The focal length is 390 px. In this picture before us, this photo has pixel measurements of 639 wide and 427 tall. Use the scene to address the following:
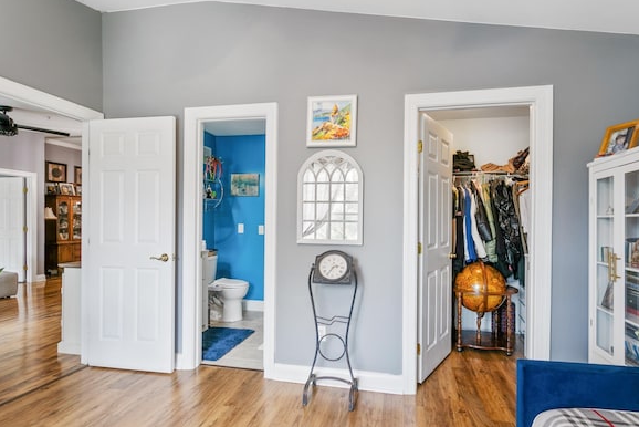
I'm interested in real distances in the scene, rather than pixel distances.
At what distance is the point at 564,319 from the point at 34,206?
781cm

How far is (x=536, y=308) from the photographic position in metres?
2.44

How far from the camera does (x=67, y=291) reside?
3.47 m

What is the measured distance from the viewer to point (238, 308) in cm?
448

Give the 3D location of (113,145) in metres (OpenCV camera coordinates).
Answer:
(-1.63, -0.54, 3.12)

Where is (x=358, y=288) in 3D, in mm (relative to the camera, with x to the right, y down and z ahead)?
(283, 535, 2736)

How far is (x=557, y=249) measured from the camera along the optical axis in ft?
7.95

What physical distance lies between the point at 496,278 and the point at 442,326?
73 cm

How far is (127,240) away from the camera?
3.08m

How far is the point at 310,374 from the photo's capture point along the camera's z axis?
264 centimetres

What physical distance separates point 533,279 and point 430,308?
0.77 meters

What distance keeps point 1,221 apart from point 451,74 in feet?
25.2

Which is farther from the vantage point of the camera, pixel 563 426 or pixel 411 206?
pixel 411 206

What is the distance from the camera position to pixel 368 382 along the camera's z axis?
2.69m

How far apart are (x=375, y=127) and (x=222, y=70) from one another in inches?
50.2

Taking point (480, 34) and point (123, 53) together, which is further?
point (123, 53)

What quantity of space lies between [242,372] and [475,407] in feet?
5.59

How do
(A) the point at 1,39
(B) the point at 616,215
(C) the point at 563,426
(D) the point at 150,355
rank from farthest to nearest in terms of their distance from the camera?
(D) the point at 150,355
(A) the point at 1,39
(B) the point at 616,215
(C) the point at 563,426

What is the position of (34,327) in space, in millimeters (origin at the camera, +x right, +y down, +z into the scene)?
(-3022, 1219, 4165)

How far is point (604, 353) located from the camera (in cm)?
216

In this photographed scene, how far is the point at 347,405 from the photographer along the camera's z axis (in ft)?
8.09

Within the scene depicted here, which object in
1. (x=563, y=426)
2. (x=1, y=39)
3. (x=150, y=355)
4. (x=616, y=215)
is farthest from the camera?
(x=150, y=355)

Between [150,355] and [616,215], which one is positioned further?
[150,355]
